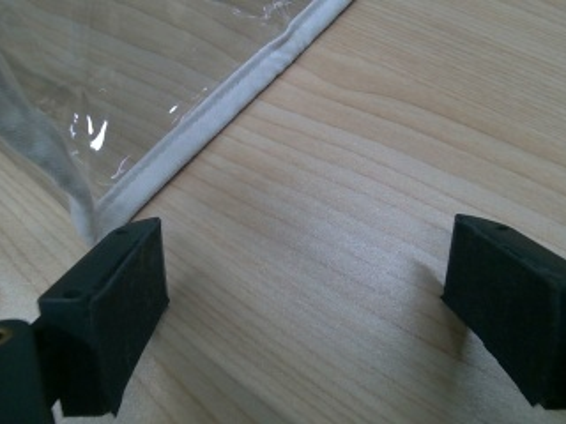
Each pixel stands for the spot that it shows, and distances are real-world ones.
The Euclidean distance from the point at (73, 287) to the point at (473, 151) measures 125mm.
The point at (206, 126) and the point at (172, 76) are 28mm apart.
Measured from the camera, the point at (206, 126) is 132mm away.
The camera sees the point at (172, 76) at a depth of 143mm.
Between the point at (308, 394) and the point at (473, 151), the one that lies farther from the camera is the point at (473, 151).
